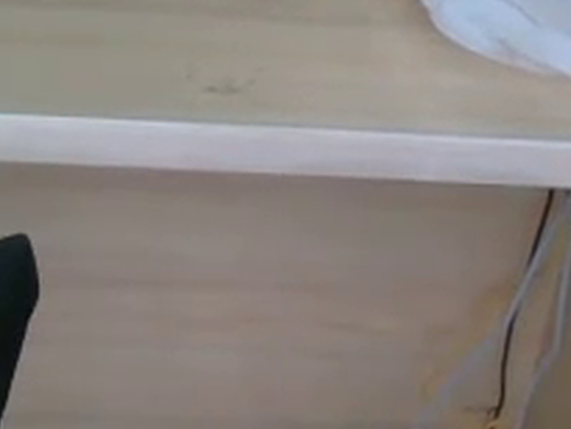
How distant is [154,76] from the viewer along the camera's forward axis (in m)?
0.357

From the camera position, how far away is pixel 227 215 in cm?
90.3

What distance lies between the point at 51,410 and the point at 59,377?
57mm

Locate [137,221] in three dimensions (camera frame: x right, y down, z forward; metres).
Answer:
(-0.144, 0.010, 0.907)

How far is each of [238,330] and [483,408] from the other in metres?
0.290

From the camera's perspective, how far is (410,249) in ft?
3.002

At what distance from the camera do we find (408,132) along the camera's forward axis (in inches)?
12.73

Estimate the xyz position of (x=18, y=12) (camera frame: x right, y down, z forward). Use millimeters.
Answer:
(-115, -86, 409)

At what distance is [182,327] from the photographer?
980mm

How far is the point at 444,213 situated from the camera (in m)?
0.892

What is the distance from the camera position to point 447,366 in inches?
39.04

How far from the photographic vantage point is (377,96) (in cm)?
35.2

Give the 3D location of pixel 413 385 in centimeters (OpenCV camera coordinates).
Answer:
(14.4, 19.5, 101.0)

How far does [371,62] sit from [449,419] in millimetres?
719

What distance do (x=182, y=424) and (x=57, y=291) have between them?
0.751 ft

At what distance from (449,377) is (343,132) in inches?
28.18

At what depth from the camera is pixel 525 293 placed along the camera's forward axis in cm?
91.8
